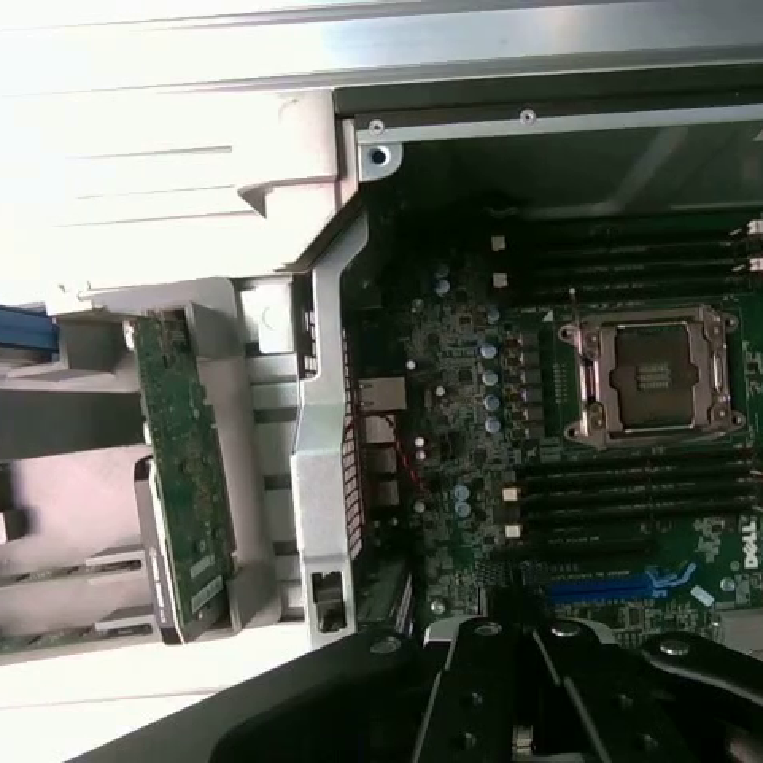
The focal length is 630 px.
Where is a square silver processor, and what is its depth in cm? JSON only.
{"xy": [654, 382], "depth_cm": 35.1}
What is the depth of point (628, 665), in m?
0.09
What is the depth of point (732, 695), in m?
0.09
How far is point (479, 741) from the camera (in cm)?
7.3
